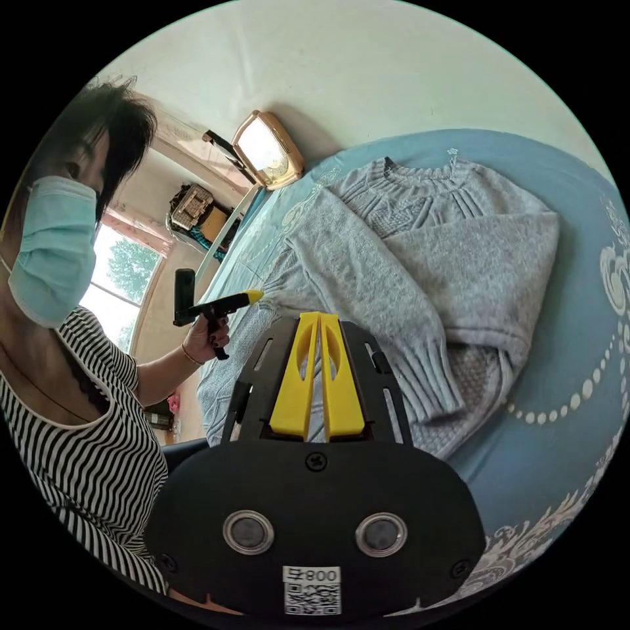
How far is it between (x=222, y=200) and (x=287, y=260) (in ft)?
6.592

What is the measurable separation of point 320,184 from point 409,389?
22.69 inches

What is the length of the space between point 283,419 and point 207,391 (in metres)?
0.448

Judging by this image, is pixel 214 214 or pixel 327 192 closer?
pixel 327 192

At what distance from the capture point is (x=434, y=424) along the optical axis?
129mm

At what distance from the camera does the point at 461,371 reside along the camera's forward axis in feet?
0.437

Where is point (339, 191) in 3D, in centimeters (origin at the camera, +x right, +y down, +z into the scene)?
(5.8, -31.2, 38.1)

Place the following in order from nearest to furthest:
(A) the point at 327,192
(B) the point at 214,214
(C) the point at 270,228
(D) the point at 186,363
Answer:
(D) the point at 186,363
(A) the point at 327,192
(C) the point at 270,228
(B) the point at 214,214

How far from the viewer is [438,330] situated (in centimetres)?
15.2

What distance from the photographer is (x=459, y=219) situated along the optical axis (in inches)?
6.88

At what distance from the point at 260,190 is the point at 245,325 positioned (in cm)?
86.1

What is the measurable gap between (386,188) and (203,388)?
0.631 m

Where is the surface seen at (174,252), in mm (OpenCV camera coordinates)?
(-2125, -999, 2161)

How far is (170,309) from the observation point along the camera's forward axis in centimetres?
242.8

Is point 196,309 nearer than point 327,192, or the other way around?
point 196,309

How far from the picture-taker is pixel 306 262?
0.326 metres

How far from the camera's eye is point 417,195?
23.0 centimetres

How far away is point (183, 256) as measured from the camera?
2278 mm

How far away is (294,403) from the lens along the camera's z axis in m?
0.067

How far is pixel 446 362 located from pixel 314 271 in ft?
0.788

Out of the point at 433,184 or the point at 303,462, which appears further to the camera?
the point at 433,184

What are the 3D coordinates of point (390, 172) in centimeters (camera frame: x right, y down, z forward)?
(15.4, -30.1, 28.8)

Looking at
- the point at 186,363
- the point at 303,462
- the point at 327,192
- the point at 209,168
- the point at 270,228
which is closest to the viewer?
the point at 303,462
